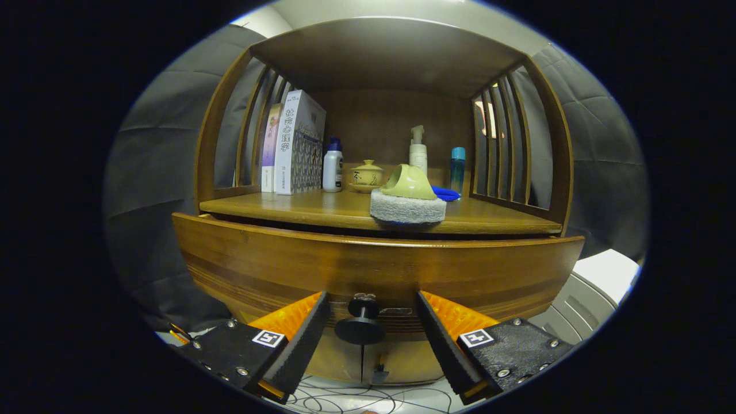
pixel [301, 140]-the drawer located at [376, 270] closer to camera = drawer located at [376, 270]
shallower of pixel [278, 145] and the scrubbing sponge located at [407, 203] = scrubbing sponge located at [407, 203]
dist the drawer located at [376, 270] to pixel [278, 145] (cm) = 31.4
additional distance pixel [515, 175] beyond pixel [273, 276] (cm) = 13.5
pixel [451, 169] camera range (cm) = 41.5
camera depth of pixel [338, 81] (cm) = 39.4
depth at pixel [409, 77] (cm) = 36.2
